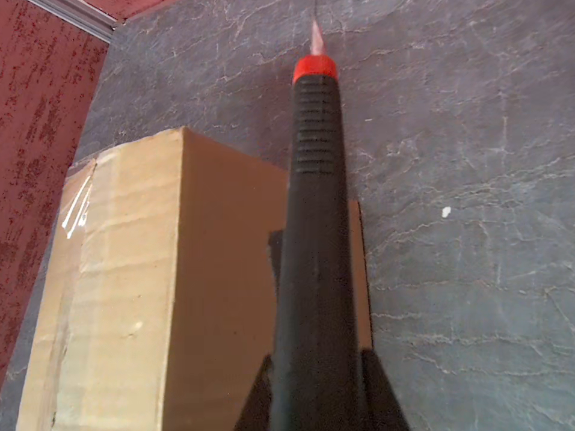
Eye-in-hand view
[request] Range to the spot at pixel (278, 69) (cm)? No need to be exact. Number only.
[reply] 41
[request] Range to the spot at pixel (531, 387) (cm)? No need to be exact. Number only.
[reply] 23
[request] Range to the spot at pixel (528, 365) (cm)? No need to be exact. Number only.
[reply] 23
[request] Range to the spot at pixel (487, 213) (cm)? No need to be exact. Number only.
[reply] 25
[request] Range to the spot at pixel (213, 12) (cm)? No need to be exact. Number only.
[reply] 52
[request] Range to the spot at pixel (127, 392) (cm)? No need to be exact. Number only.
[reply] 18
